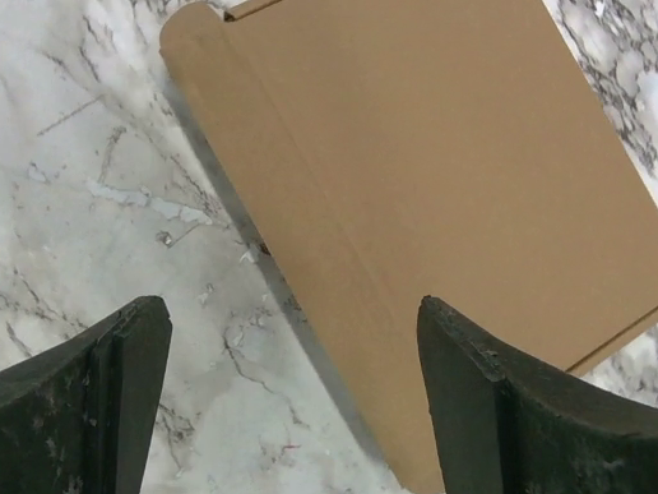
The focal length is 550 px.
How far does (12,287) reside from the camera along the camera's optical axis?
0.219m

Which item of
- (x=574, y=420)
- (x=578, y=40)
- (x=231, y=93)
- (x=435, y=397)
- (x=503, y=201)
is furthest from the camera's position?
(x=578, y=40)

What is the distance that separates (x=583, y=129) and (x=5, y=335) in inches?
10.14

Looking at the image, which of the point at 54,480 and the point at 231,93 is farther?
the point at 231,93

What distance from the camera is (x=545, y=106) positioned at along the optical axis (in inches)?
9.49

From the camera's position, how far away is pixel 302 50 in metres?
0.221

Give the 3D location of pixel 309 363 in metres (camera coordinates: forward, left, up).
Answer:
(0.242, 0.009, -0.050)

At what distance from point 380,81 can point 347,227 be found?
0.062 metres

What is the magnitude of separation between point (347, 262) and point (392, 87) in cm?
7.4

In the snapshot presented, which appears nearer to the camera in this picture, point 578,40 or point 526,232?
point 526,232

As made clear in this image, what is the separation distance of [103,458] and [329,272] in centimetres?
12.6

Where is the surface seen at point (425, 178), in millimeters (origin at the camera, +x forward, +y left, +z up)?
(227, -39, 28)

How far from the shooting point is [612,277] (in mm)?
241

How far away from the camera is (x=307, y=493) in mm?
237

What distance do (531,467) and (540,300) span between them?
0.564 feet

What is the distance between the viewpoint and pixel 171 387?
229mm

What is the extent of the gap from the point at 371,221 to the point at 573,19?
167mm

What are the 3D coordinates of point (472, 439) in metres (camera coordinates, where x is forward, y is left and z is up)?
(0.099, -0.025, -0.034)

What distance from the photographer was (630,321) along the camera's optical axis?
242mm

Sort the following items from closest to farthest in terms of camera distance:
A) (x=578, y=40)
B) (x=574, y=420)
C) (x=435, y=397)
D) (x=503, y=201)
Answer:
1. (x=574, y=420)
2. (x=435, y=397)
3. (x=503, y=201)
4. (x=578, y=40)

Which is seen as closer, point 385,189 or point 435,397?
point 435,397

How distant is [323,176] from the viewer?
218mm

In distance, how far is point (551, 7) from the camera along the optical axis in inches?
11.21
